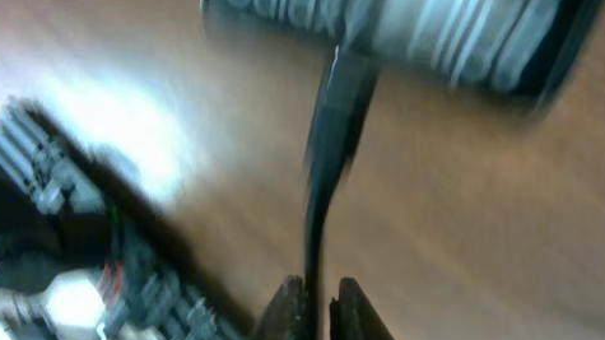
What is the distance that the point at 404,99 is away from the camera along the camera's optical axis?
13.33 inches

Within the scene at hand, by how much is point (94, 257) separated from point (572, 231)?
1.271 ft

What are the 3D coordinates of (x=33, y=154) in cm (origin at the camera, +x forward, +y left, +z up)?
(44.9, 28.3, 1.7)

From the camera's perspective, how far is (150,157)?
1.395ft

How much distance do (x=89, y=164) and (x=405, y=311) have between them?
0.352 metres

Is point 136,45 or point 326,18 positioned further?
point 136,45

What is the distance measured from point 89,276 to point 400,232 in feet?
0.911

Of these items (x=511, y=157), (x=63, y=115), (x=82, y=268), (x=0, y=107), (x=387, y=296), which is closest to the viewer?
(x=511, y=157)

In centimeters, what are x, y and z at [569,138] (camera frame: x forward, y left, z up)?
(29.4, -19.9, 2.3)

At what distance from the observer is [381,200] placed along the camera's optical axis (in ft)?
1.121

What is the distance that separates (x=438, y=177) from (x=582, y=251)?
4.46 inches

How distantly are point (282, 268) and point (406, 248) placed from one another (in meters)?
0.110

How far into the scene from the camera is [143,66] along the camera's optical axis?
0.435 meters

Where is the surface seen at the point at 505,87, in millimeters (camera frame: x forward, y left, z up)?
(69, -35, 14)

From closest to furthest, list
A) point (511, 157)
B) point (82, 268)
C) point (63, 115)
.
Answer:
1. point (511, 157)
2. point (82, 268)
3. point (63, 115)

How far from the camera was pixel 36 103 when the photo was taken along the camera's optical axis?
48.5 centimetres

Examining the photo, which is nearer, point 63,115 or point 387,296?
point 387,296

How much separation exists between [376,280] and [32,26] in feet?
1.598

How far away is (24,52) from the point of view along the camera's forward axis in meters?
0.497

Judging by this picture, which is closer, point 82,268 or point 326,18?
point 326,18

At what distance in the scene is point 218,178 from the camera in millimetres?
397

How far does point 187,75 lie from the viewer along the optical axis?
16.33 inches

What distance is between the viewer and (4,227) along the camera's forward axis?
0.957 feet
